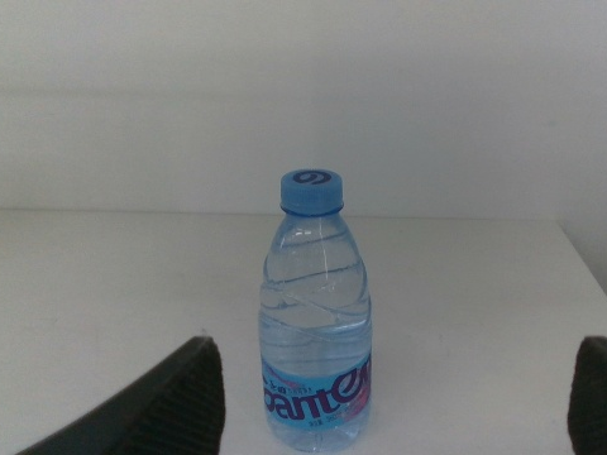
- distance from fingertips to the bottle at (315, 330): 8 inches
